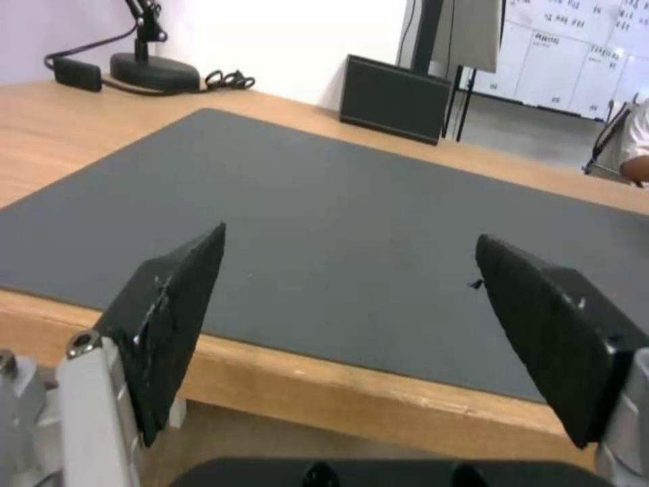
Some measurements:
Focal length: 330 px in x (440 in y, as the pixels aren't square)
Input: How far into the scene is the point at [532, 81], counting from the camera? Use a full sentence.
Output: The camera is separated from the point at [532, 81] by 252.3 cm.
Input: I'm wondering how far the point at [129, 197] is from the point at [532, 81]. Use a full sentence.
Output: The estimated distance from the point at [129, 197] to the point at [532, 81] is 302.7 cm.
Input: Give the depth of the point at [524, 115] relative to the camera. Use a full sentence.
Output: Along the camera's viewing axis, the point at [524, 115] is 271.0 cm out.
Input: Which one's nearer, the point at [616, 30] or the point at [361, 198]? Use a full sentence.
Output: Depth-wise, of the point at [616, 30] and the point at [361, 198], the nearer is the point at [361, 198].
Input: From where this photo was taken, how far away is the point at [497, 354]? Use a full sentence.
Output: The range from the camera to the point at [497, 354] is 18.9 cm.
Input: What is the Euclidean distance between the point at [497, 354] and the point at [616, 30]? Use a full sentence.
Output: The point at [497, 354] and the point at [616, 30] are 327.3 cm apart.
